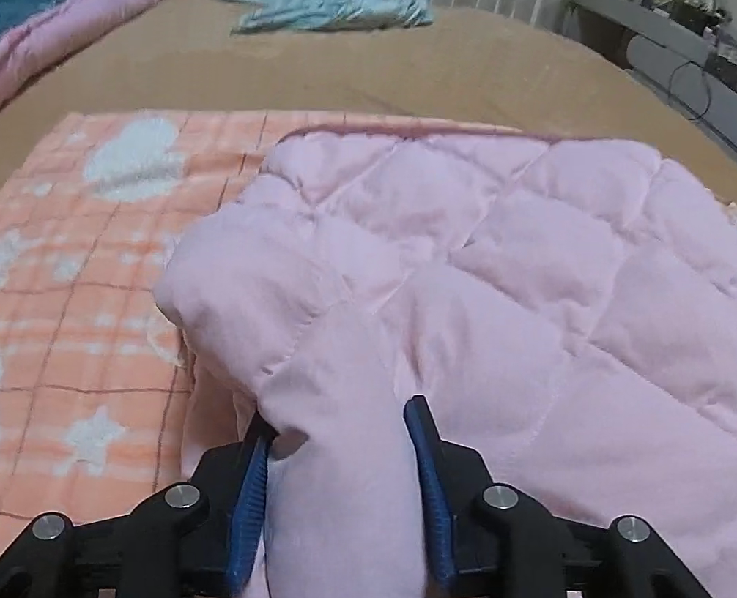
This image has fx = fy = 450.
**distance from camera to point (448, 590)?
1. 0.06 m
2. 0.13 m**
1

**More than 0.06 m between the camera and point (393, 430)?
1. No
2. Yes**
2

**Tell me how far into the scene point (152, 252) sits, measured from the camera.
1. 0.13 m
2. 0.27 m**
2

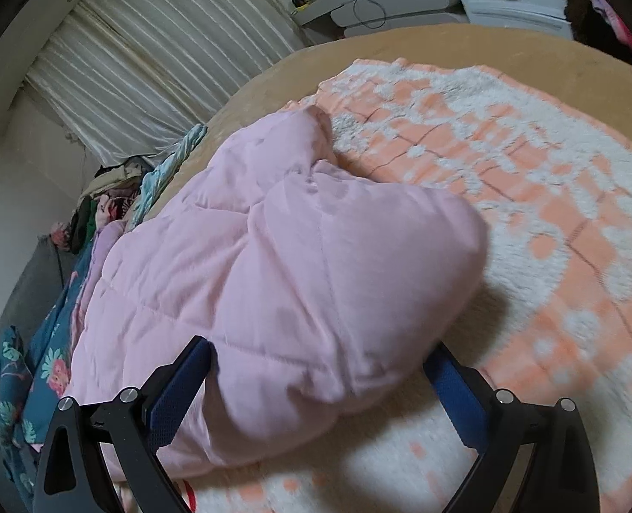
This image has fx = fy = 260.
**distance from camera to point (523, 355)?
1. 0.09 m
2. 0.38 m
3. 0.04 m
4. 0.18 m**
1

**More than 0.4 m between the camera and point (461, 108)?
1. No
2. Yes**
1

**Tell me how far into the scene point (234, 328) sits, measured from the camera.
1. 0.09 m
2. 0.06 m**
1

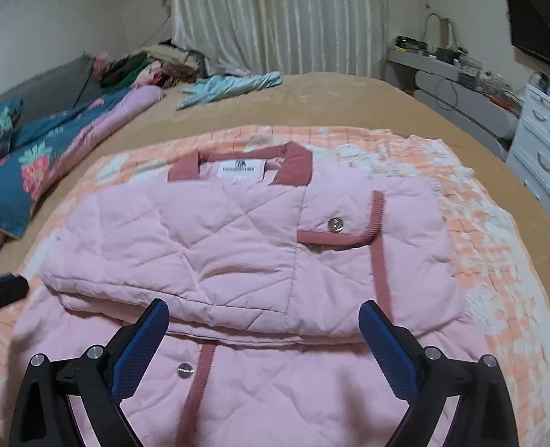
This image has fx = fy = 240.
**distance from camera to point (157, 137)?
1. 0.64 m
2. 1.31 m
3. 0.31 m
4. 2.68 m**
1

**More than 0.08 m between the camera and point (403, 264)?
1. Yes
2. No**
1

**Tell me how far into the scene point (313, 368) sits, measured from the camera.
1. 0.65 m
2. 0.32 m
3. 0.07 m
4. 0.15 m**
4

